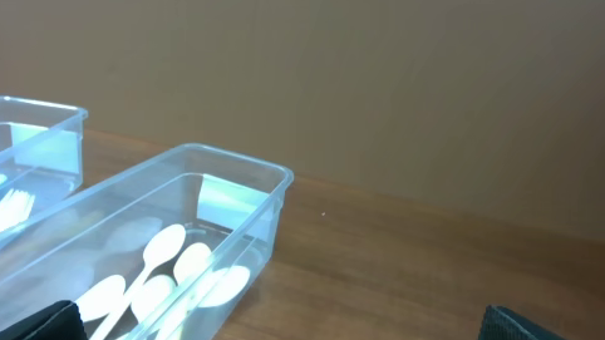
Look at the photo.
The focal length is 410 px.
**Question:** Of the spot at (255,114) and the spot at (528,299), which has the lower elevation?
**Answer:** The spot at (528,299)

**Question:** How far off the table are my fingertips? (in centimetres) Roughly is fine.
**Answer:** ~19 centimeters

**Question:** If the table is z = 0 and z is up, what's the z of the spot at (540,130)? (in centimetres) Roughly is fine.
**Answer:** ~14 centimeters

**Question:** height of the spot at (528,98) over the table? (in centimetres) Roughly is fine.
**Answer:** ~18 centimeters

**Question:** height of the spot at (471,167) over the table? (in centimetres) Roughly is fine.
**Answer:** ~7 centimeters

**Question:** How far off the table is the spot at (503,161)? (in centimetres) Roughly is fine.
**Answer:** ~9 centimeters

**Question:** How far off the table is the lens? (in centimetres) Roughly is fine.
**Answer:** ~27 centimeters

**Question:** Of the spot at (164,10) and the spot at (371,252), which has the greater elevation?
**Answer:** The spot at (164,10)

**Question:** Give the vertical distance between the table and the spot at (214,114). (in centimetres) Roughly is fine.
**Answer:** ~7 centimeters

